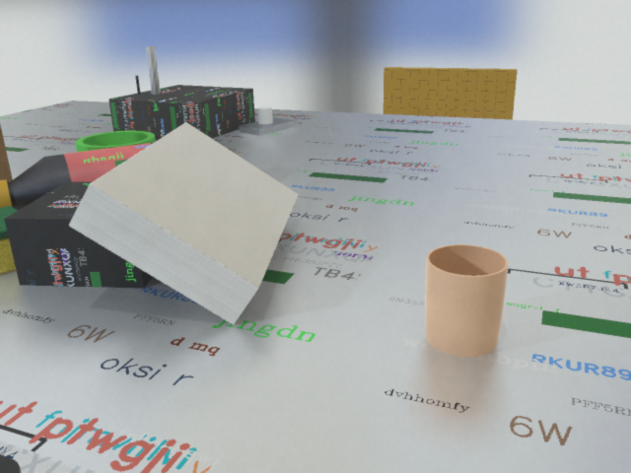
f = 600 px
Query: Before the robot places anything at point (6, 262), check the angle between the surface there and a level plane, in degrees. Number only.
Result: 90
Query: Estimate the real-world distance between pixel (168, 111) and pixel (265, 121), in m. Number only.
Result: 0.140
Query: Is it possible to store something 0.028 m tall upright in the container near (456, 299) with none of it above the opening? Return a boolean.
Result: true
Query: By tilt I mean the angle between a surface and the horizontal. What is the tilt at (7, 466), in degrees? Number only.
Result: 0
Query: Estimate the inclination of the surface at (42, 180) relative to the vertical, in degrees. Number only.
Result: 31
